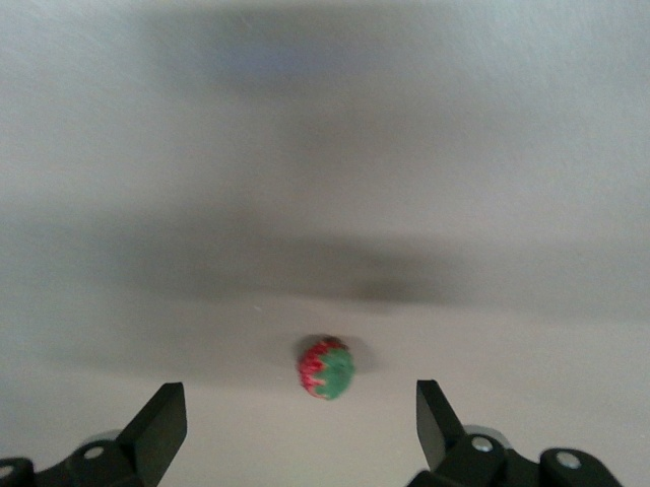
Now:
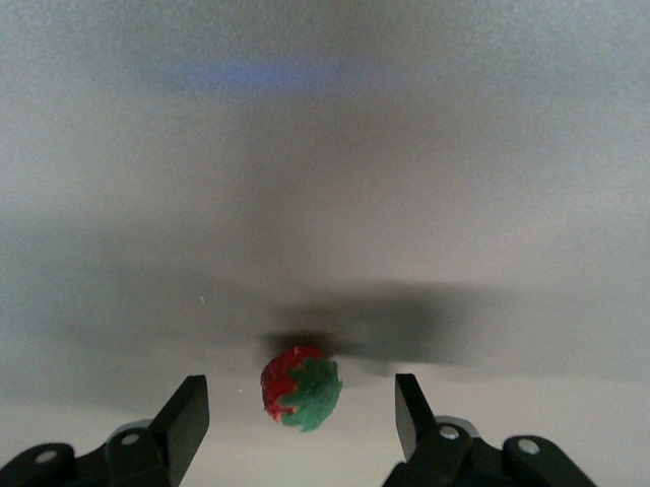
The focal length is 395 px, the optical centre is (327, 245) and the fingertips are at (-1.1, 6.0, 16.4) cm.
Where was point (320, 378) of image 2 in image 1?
[341, 362]
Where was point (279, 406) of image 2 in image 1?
[310, 382]
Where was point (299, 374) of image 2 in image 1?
[325, 360]
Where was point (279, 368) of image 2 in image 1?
[310, 356]
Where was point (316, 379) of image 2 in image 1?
[338, 363]
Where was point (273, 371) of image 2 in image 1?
[305, 358]
